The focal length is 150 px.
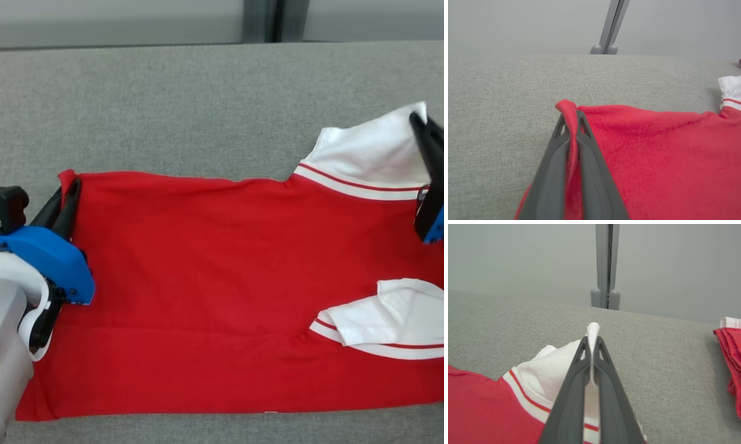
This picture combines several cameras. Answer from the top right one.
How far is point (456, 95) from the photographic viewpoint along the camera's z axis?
6.24 inches

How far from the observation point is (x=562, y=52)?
0.567m

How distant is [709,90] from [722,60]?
0.691 ft

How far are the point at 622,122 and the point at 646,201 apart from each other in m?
0.070

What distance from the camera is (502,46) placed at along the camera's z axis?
0.484m

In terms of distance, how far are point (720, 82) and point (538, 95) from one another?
0.271 metres

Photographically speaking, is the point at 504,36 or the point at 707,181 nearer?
the point at 707,181

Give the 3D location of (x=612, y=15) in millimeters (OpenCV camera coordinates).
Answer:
(62, -329, 515)

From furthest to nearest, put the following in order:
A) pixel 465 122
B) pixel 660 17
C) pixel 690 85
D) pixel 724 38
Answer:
1. pixel 724 38
2. pixel 660 17
3. pixel 690 85
4. pixel 465 122

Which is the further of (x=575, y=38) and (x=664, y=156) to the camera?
(x=575, y=38)

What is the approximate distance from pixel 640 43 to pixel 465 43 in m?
0.660

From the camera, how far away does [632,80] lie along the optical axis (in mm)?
246

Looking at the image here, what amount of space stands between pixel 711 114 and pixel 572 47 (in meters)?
0.491

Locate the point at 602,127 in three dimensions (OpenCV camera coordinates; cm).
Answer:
(0.8, 1.7, 15.5)

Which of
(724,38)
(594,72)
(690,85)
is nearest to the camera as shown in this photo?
(594,72)

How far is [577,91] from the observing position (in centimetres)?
20.3

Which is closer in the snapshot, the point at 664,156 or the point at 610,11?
the point at 664,156

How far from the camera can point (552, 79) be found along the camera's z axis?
213 mm

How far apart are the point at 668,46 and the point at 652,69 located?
1.620 ft

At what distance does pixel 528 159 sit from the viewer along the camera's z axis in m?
0.130

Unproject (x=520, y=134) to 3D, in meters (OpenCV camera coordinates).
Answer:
(-0.074, 0.025, 0.143)

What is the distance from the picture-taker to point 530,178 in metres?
0.121

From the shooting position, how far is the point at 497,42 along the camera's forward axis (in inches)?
18.50
